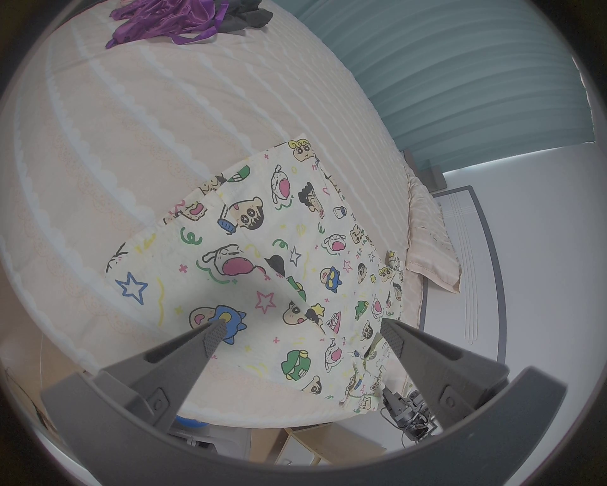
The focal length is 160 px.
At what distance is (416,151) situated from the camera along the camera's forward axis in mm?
1221

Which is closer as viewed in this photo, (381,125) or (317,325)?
(317,325)

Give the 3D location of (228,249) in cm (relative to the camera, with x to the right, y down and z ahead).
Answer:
(-7.7, 0.6, 16.0)

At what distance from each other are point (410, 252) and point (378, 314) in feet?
1.32

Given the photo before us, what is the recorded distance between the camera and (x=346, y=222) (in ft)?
1.05

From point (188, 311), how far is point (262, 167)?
0.19 m

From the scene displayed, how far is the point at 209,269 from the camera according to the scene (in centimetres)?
14.4

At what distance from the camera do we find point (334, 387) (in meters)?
0.23

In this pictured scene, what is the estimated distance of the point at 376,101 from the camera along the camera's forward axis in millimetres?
973

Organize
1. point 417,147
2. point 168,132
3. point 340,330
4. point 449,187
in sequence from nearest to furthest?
point 168,132
point 340,330
point 449,187
point 417,147

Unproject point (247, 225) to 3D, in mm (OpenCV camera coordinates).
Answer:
(-63, -21, 184)

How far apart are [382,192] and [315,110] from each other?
1.096ft

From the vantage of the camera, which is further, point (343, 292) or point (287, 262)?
point (343, 292)

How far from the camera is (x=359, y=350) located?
0.29 meters

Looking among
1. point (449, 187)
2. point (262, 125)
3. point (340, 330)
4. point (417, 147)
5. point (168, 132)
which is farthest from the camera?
point (417, 147)

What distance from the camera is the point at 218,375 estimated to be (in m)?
0.13

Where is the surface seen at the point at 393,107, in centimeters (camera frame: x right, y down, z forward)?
(72.0, -107.6, 95.9)

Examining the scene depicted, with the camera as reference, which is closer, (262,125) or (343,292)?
(262,125)

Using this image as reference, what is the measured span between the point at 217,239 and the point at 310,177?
18.4 cm

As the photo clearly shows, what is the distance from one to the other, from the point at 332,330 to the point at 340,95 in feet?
2.39

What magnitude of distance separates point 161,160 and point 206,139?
0.06 metres

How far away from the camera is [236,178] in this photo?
18.1cm

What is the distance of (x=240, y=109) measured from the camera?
19.5 centimetres
